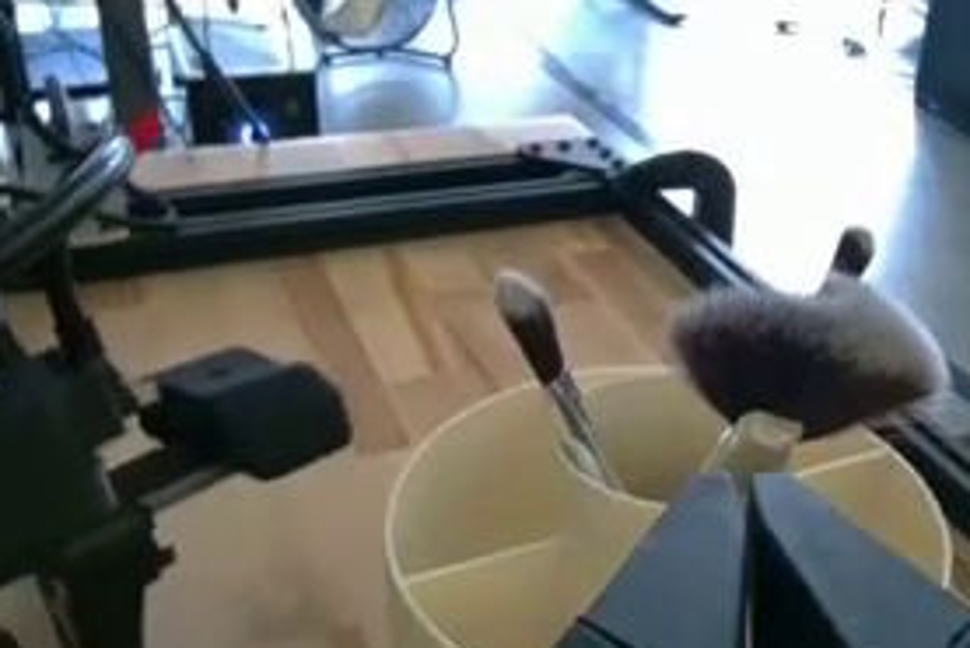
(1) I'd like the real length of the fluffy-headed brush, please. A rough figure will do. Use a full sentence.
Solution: Along its longest axis, the fluffy-headed brush measures 0.06 m.
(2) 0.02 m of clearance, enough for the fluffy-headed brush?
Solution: no
